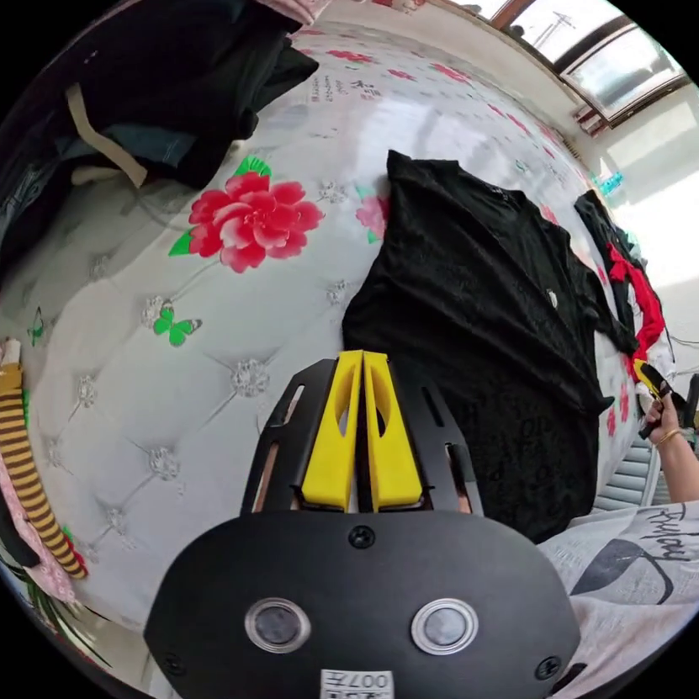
How far does the camera sit from the point at (x=396, y=209) in metres?
0.287 meters.
How far does the camera sit from the point at (x=262, y=288) in metres?
0.245 meters.
How far does the camera sit from the point at (x=236, y=349) in metres?
0.229 meters.
How far does the camera sit from the point at (x=464, y=209) in metres?
0.305 meters.
How far does the camera sit from the point at (x=357, y=214) in metres?
0.290 meters.
How far does the camera sit from the point at (x=452, y=262) in metres?
0.299 meters.
Now find how far the point at (x=262, y=288) is from the point at (x=396, y=209). Measure in metres.
0.206 meters.
Is the point at (x=521, y=505) nearer than 0.14 meters to the camera or not? Write 1 for yes and 0 for no.
0
